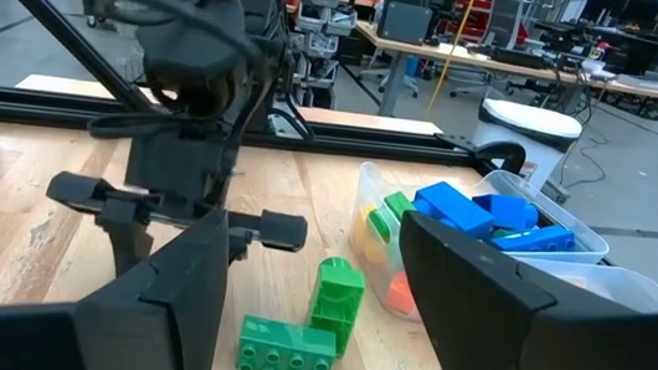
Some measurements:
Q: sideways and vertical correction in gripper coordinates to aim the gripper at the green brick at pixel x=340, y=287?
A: The gripper should go 3.0cm right and 12.2cm down.
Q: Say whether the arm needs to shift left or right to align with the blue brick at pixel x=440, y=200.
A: Should be right.
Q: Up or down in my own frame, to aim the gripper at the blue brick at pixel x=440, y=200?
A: Shift down.
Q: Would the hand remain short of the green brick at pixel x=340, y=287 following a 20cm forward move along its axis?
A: no
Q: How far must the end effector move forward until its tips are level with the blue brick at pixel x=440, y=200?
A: Still 21.4cm.
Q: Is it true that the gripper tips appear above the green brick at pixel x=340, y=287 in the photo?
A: Yes.
